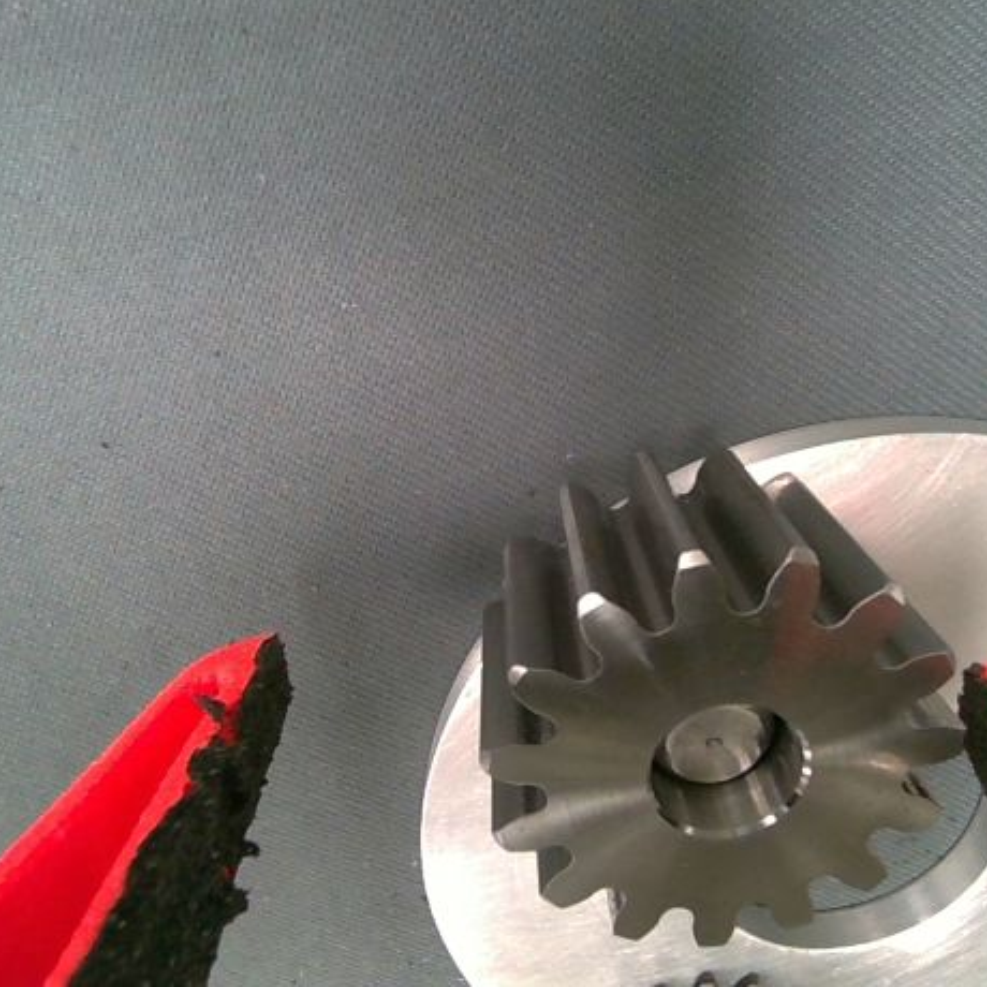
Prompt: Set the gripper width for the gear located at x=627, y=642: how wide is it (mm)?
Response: 45 millimetres.

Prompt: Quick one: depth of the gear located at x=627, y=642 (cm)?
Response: 7.7 centimetres.

